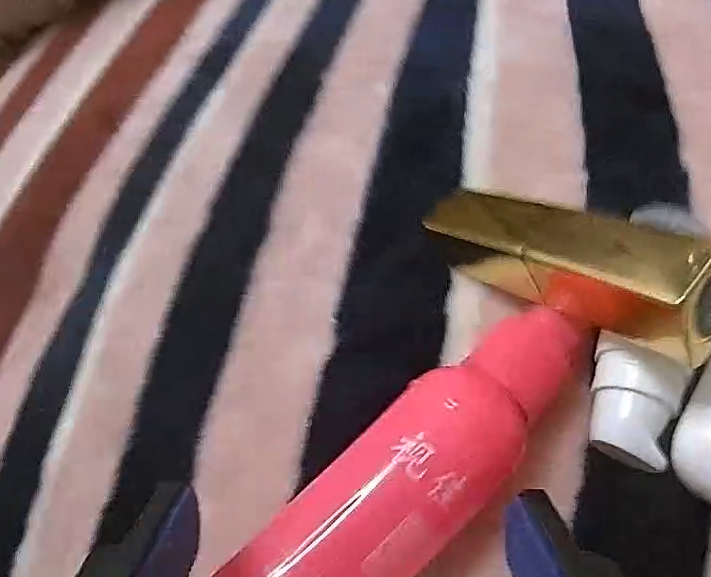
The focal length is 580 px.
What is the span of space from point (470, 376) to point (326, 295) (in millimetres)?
65

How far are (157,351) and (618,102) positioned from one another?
0.181 metres

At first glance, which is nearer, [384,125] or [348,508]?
[348,508]

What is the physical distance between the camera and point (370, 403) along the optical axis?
15.3cm

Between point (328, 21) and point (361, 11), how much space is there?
0.060ft

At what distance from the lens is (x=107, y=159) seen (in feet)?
0.948

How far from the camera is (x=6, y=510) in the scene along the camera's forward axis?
0.181 meters

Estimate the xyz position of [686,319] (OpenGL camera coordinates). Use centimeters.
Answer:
(6.1, -0.4, -9.5)

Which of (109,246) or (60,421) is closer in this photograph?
(60,421)

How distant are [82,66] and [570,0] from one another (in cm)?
35.6

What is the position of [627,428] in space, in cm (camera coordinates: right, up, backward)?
(5.9, -2.9, -11.4)

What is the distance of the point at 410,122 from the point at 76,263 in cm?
16.0

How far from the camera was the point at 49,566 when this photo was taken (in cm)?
16.1

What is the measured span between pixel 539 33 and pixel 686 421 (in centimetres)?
16.8

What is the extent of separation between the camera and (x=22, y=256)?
0.894ft

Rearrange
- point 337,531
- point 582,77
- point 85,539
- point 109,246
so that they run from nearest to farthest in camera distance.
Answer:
point 337,531 < point 85,539 < point 582,77 < point 109,246

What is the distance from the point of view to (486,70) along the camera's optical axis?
0.210 m

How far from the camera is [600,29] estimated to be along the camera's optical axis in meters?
0.202

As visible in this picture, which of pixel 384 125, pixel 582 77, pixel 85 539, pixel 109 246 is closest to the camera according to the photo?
pixel 85 539

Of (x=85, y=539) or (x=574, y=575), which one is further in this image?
(x=85, y=539)

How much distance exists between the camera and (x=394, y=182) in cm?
19.3

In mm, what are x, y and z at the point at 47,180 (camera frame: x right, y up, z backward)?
(-181, 68, -308)

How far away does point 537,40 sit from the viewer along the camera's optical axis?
210 millimetres
